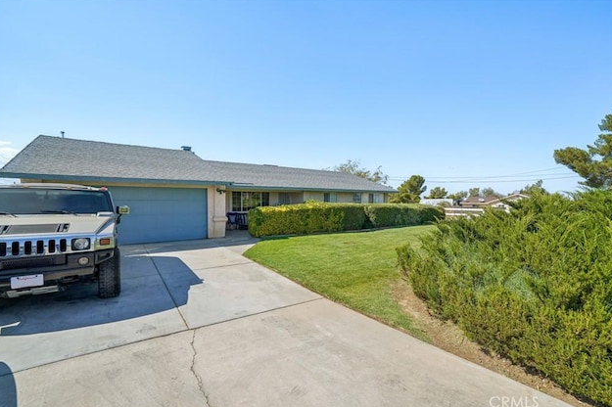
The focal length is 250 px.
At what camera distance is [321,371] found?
270 cm

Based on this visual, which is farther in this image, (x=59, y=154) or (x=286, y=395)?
(x=59, y=154)

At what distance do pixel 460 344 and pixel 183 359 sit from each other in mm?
3431

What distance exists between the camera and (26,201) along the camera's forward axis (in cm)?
468

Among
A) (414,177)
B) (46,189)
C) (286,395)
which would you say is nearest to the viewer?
(286,395)

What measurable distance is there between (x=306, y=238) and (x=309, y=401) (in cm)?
879

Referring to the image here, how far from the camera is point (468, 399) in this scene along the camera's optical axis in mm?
2338

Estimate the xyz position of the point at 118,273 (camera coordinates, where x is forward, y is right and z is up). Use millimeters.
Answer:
(4678, -3463, -1297)

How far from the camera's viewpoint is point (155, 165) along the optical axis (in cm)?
1137

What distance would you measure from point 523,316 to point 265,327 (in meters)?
3.12

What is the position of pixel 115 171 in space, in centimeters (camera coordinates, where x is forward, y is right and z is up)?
(964, -730, 121)

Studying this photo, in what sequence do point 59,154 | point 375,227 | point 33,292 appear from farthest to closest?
point 375,227, point 59,154, point 33,292

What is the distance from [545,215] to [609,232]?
1.06 metres

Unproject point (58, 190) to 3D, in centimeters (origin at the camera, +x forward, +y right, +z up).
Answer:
(498, -490, 26)

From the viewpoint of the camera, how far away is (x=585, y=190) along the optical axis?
14.6 ft

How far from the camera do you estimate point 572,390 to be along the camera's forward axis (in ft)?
7.89

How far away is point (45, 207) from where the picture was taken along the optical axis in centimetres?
472

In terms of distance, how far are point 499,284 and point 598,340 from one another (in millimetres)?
932

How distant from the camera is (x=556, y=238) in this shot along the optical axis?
10.0ft

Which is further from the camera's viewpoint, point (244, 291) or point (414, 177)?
point (414, 177)

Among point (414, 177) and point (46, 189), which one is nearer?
point (46, 189)

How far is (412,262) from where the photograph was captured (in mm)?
4589

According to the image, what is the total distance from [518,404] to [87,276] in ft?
19.5
